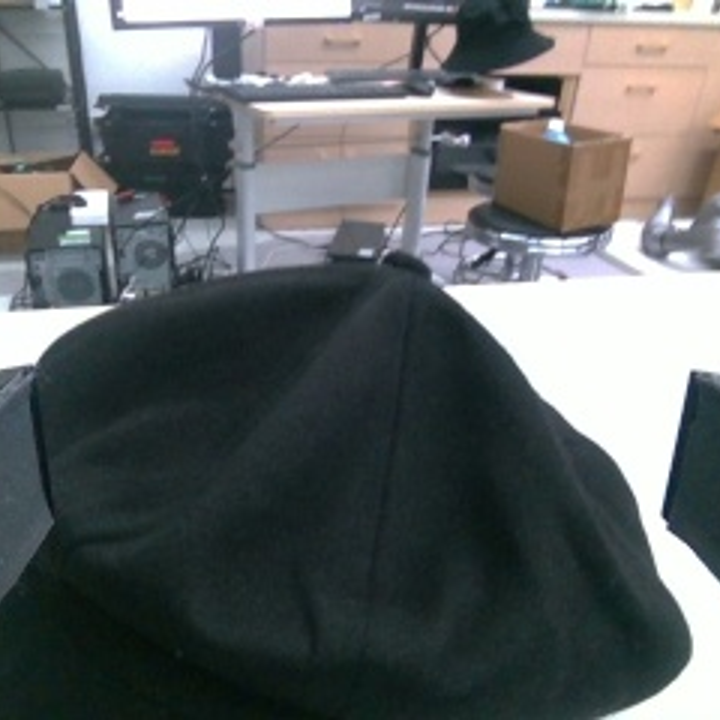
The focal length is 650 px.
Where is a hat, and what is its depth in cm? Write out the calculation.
Position in the image: (496, 37)
Opposite edges: (457, 37), (547, 37)
Span in the image = 547 - 457 = 90 px
Physical span ~ 21.5 cm
Distance from the camera = focal length * physical span / span in the image = 650 * 21.5 / 90 = 155.3 cm
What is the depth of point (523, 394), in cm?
20.6
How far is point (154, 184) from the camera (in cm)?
281.6
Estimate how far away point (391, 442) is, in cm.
20.3
